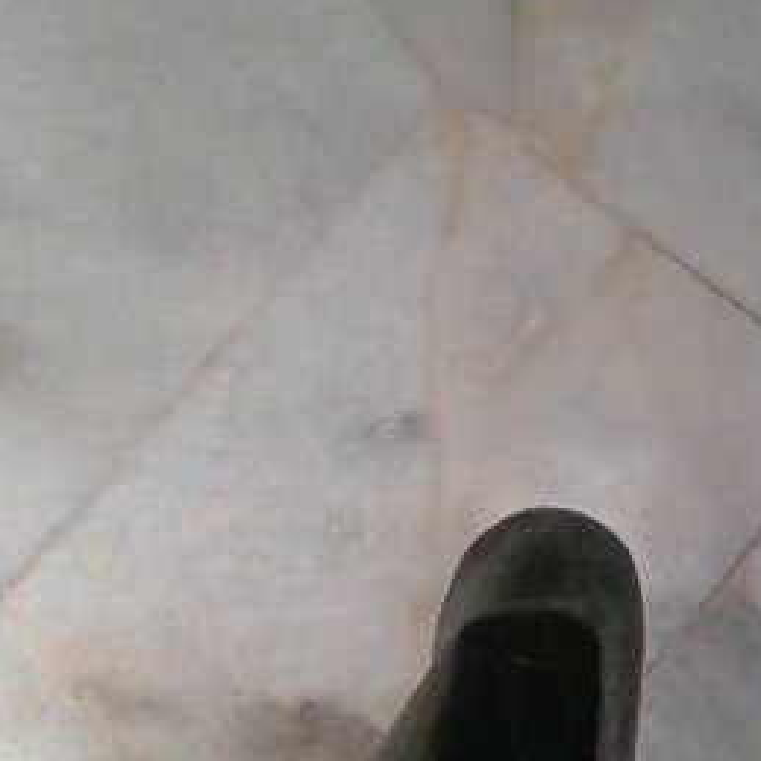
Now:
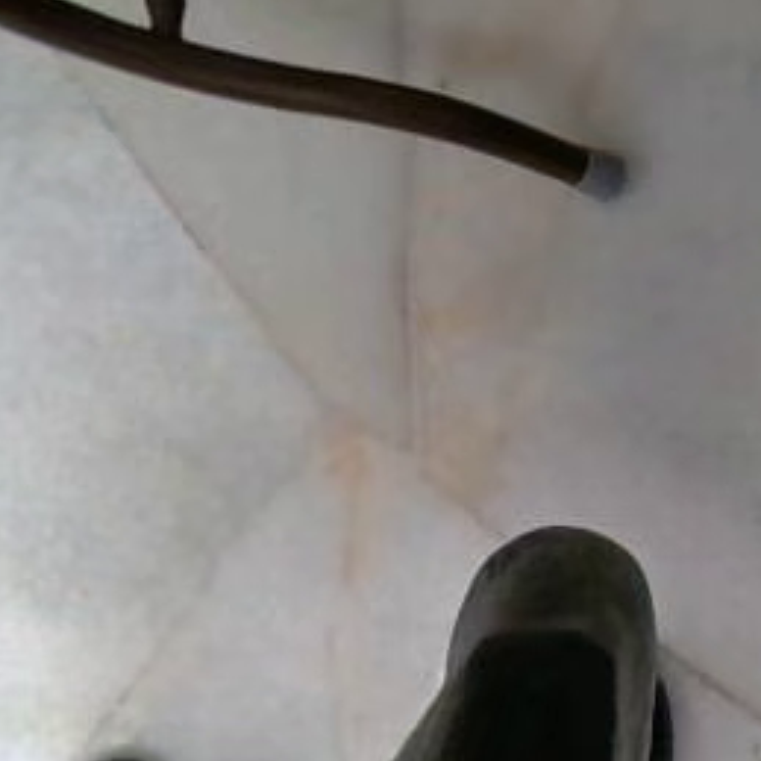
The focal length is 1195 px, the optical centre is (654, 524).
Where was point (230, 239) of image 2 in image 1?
out of view
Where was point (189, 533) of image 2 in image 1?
[305, 191]
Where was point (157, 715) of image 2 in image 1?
[262, 352]
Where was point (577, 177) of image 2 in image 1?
out of view
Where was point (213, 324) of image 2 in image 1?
[340, 13]
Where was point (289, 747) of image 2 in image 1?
[384, 385]
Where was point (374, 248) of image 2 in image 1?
out of view
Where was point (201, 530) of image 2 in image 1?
[316, 189]
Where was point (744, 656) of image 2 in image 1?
out of view
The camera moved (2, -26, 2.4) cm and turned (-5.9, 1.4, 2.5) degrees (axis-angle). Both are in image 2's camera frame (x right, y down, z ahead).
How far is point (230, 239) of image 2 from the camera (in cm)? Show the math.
Match in image 1: out of view, so can't triangulate
Estimated depth ≈ 64.8 cm
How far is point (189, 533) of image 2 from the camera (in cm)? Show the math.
Match in image 1: (305, 191)
Lens distortion: small
With the camera's turn undone = (305, 191) rotated by (5.9, -1.4, -2.5) degrees = (243, 68)
Shift in y = 68 - 533 = -465 px
Pixels from centre = 68 - 524 = -456 px
Depth = (focal length × move down - pixels from centre × move ahead) / shift = (1195 × (-26) - (-456) × 2.4) / (-465) = (-31070 - (-1094.4)) / (-465) = -29975.6 / (-465) = 64.5 cm
